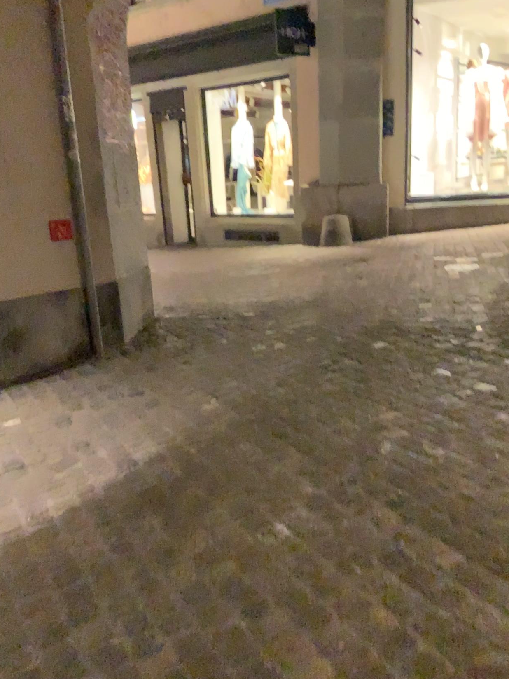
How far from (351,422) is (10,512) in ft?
4.79

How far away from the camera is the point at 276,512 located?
232cm

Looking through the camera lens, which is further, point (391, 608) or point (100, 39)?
point (100, 39)

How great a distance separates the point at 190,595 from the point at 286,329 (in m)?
2.48

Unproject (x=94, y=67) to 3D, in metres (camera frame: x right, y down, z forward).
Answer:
(-0.99, -1.69, 4.08)

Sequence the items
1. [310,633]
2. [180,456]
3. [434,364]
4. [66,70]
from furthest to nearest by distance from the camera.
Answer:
[66,70], [434,364], [180,456], [310,633]

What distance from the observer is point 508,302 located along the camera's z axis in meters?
4.11

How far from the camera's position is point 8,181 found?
12.4ft

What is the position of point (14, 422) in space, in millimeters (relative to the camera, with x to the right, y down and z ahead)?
(-1274, 441, 3495)

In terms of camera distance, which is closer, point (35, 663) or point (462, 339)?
point (35, 663)

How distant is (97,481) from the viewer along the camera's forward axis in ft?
9.04

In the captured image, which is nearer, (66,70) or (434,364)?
(434,364)

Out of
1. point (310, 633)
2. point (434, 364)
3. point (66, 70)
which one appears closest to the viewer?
point (310, 633)

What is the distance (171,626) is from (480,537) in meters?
0.97

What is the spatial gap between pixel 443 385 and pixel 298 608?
1.61 m

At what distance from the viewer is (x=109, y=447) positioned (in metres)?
3.05

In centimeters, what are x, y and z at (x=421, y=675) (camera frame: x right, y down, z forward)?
(40, 81, 157)

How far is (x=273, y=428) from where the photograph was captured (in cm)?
295

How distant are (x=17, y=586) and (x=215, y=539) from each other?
0.66 m

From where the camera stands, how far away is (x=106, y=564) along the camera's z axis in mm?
2189

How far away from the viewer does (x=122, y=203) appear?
14.9ft

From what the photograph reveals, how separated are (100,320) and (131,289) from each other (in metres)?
0.40

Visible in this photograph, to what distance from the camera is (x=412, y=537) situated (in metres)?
2.07
